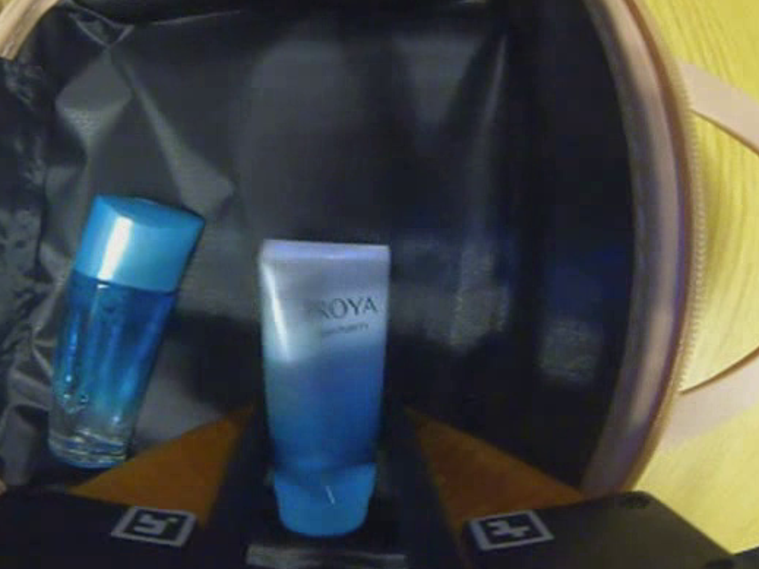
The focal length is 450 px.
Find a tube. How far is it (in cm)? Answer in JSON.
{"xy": [325, 278], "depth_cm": 11.8}
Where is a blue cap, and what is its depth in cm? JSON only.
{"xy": [325, 498], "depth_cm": 13.1}
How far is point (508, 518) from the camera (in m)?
0.07
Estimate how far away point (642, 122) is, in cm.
8.8
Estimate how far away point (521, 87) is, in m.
0.15
